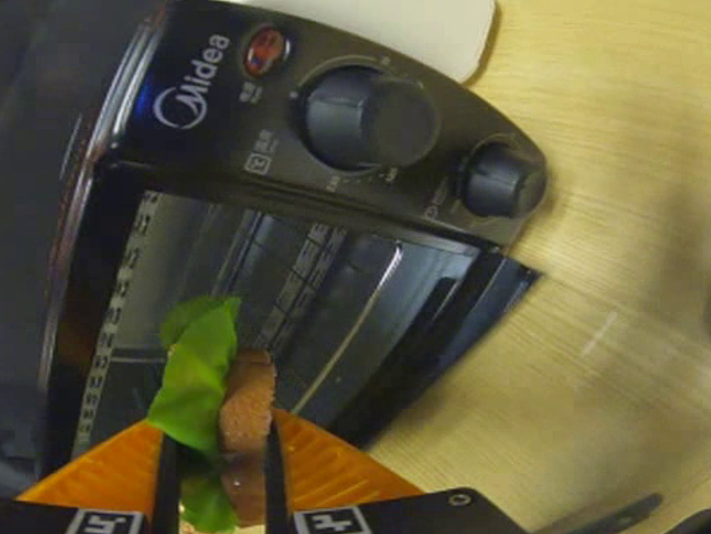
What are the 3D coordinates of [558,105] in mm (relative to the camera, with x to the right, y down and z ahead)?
(116, -93, 202)

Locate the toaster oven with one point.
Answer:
(288, 207)

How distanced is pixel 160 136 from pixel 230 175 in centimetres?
2.4

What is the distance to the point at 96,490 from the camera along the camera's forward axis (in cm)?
7.7

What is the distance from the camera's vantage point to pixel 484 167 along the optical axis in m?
0.16

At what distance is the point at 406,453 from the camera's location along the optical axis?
239mm

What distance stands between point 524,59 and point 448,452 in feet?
0.82

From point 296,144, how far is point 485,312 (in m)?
0.14

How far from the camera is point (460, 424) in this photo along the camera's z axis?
0.715 ft

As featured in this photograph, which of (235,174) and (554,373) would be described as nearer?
(235,174)

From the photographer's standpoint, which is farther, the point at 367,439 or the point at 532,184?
the point at 367,439

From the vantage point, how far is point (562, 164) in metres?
0.20

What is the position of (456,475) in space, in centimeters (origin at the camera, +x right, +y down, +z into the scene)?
(6.3, 12.5, 20.9)

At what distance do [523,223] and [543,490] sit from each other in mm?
148

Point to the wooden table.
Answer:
(639,167)

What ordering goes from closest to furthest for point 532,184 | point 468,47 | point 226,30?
point 226,30 → point 532,184 → point 468,47

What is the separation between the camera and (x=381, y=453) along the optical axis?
9.98 inches

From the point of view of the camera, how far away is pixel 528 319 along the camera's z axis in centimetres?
20.4

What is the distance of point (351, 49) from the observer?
11.7 cm
